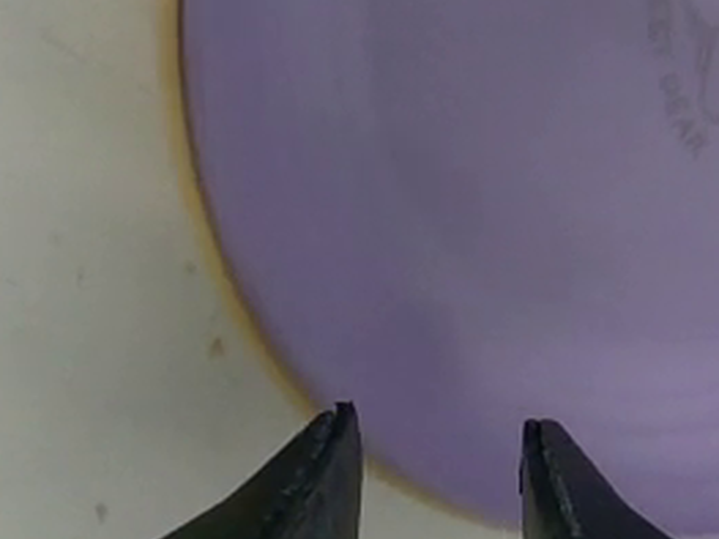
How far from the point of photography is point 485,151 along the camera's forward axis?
0.178m

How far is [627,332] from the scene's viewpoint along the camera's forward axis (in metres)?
0.203

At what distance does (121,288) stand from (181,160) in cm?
2.4

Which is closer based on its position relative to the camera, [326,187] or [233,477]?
[326,187]

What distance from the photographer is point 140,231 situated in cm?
17.9

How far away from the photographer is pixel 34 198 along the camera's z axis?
172mm

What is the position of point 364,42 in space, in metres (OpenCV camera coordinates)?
(0.001, -0.034, 0.164)

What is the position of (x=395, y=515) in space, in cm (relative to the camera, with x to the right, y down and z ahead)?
(0.8, 5.1, 22.1)

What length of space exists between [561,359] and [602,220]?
2.8 cm

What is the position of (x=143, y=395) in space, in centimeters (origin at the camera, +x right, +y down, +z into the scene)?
(-3.7, 2.2, 19.2)

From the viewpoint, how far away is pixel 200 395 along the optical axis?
0.641 feet

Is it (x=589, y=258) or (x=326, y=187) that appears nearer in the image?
(x=326, y=187)

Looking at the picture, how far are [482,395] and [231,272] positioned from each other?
0.165ft

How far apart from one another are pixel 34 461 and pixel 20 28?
0.075 meters

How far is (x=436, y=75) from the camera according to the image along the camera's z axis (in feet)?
0.558

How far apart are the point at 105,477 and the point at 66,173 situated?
0.058m

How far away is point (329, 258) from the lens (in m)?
0.174

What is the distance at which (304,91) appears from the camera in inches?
6.40

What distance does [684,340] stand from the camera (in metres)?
0.208
